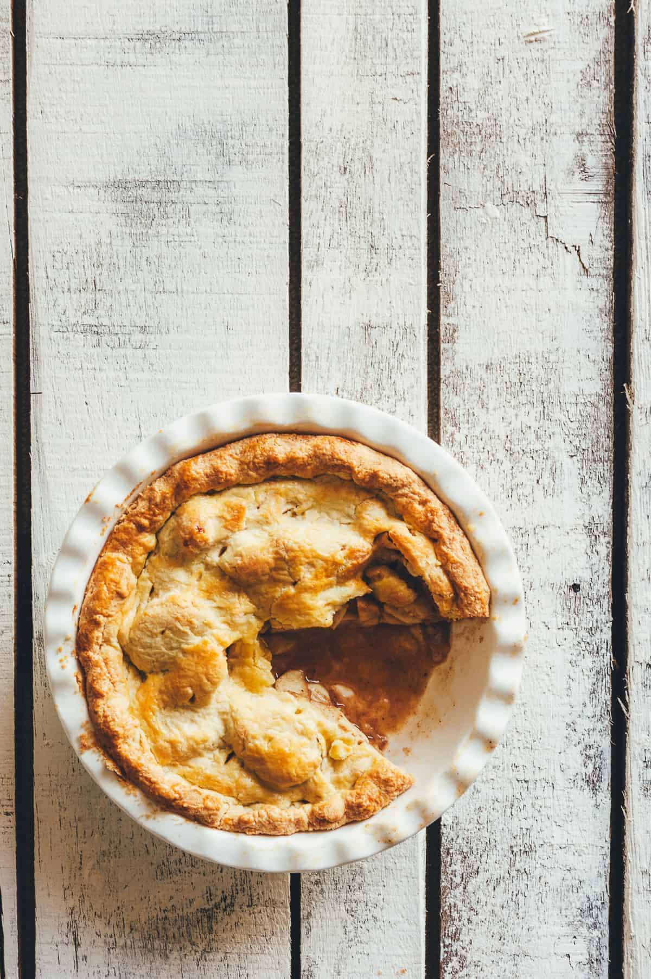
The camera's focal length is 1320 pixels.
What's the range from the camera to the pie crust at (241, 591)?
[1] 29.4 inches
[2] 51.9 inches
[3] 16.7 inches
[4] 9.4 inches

1

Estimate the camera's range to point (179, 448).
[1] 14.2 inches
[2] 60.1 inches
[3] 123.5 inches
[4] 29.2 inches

4

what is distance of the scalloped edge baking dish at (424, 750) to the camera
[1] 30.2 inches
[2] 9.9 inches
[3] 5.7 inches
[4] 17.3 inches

1

